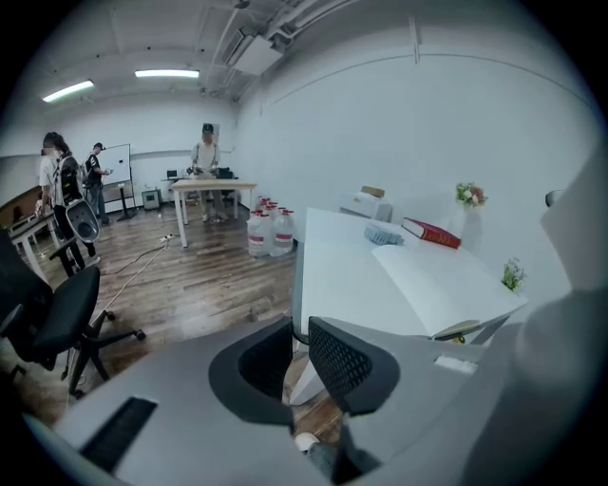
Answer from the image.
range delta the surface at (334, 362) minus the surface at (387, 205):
-82.7 cm
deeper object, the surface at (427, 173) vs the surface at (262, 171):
the surface at (262, 171)
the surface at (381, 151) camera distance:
93.9 cm
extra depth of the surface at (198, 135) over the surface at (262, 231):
131.8 cm
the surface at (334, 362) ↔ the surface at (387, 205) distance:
105.4 cm
